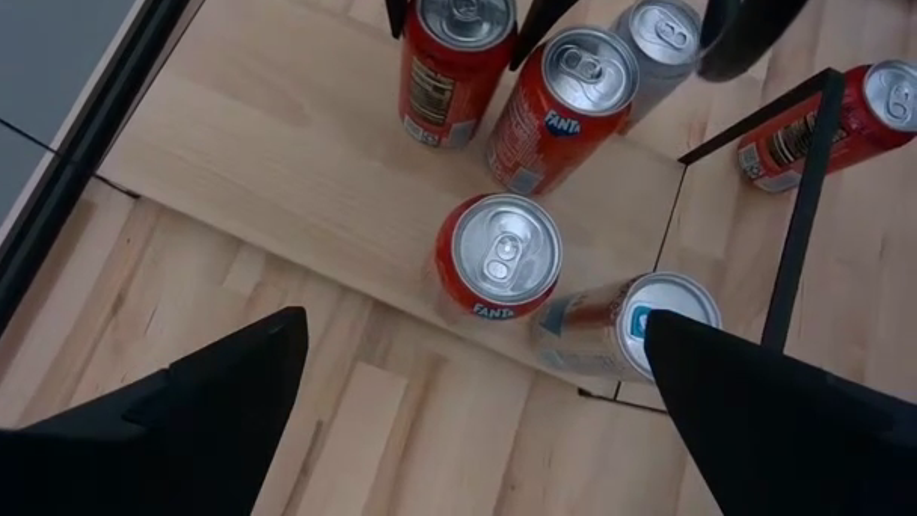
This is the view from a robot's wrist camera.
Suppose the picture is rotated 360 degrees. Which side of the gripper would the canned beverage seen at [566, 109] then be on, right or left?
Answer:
Right.
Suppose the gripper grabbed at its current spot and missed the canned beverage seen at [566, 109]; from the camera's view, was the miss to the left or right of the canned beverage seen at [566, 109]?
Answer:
Left.
